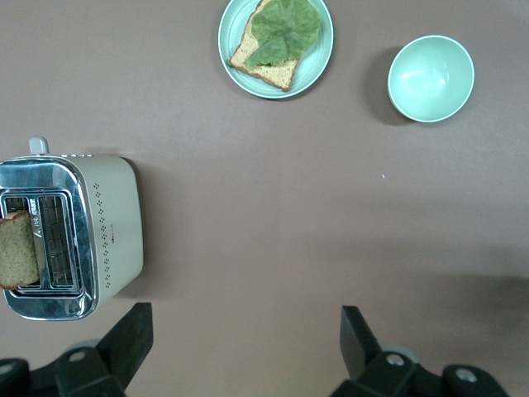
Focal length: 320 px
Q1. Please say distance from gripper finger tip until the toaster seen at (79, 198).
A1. 15.7 inches.

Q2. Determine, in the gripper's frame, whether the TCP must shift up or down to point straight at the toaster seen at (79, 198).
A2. Up.

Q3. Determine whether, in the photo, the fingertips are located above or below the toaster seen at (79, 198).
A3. Below.

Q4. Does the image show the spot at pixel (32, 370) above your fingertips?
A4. No.

